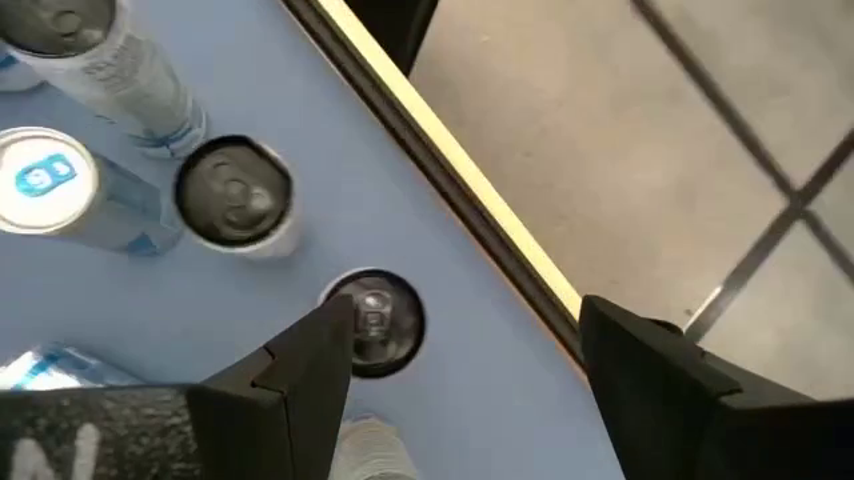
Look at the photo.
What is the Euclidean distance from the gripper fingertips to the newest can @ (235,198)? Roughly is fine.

around 158 millimetres

